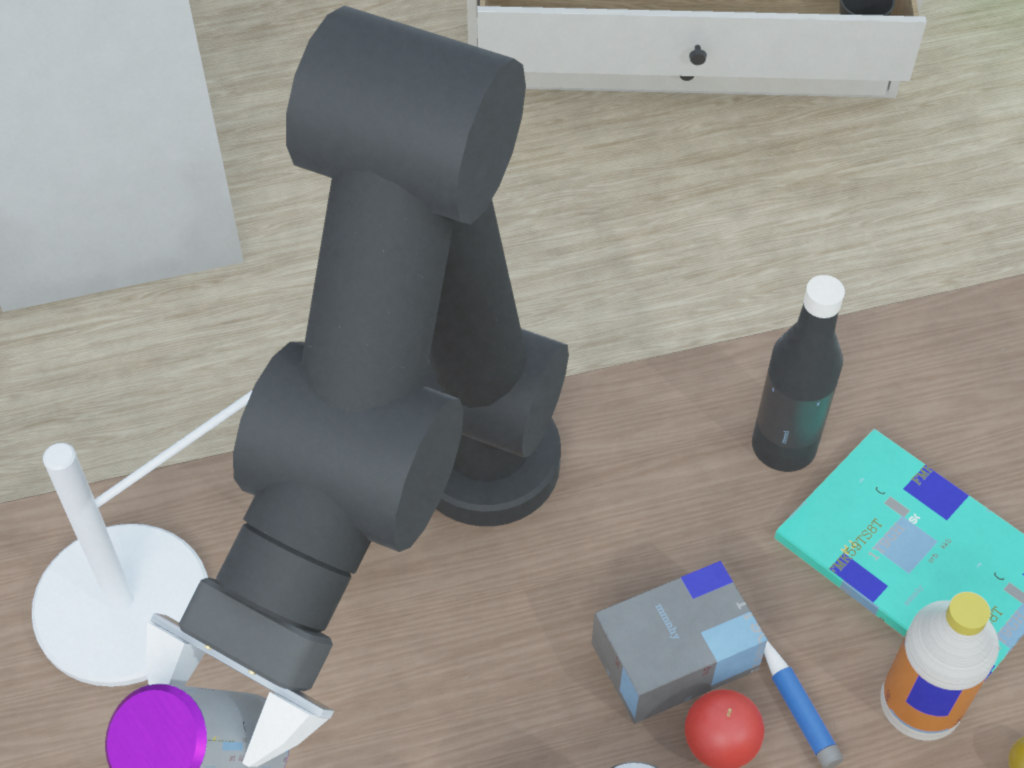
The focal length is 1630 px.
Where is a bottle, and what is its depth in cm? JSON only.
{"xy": [940, 667], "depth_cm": 123.6}
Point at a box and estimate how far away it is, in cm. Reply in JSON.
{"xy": [677, 641], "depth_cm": 131.8}
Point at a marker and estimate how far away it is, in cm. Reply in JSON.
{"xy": [803, 710], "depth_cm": 132.9}
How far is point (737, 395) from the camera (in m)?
1.524
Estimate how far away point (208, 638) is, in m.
0.992
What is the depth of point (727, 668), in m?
1.332
